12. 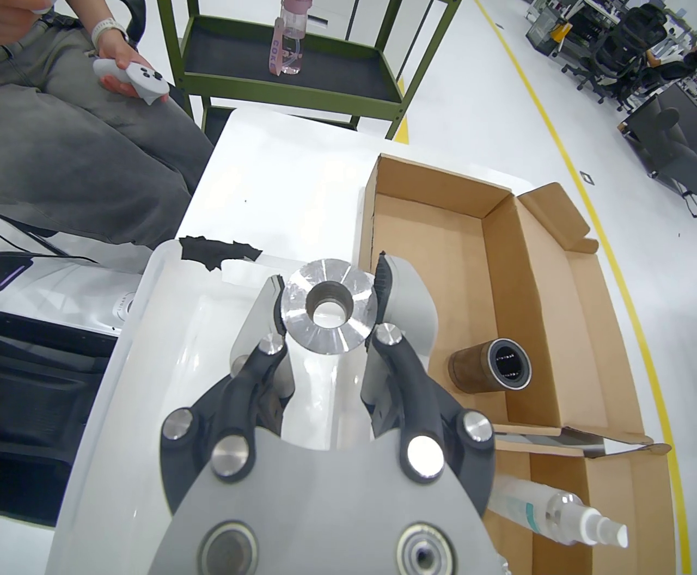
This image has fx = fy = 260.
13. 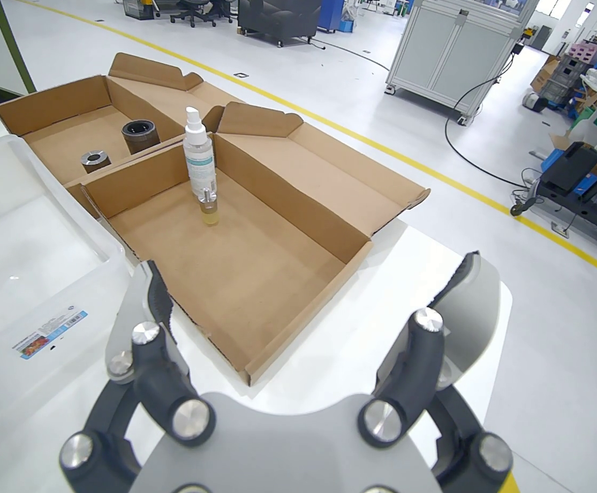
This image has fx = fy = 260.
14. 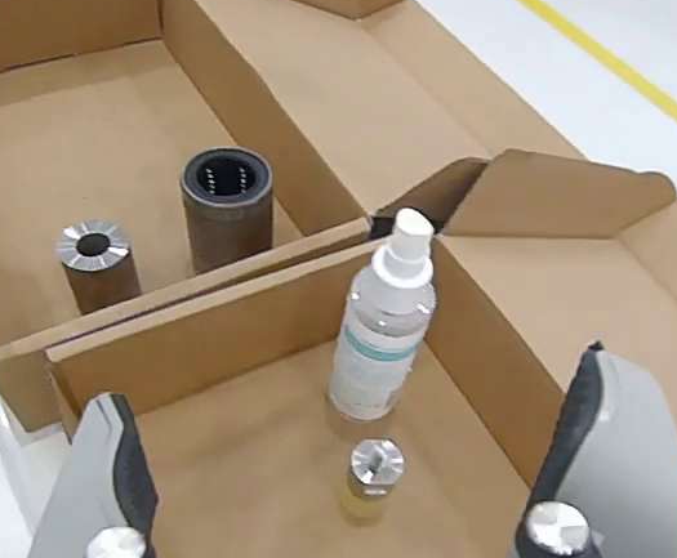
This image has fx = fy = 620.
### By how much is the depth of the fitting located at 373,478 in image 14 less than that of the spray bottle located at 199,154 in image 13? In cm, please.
8.2

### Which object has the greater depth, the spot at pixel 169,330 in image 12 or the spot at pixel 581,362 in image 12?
spot at pixel 581,362 in image 12

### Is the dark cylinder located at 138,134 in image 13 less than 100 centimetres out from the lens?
Yes.

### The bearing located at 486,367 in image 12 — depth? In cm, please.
25.3

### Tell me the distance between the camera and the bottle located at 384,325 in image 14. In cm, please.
27.8

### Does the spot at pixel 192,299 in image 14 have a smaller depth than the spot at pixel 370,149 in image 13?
Yes.

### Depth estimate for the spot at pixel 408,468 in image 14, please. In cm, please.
33.0

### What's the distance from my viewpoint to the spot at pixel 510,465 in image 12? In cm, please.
28.0

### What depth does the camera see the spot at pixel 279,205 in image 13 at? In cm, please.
41.8

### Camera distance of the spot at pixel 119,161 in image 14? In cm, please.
46.3

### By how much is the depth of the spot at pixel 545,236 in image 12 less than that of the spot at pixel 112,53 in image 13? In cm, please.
192.4

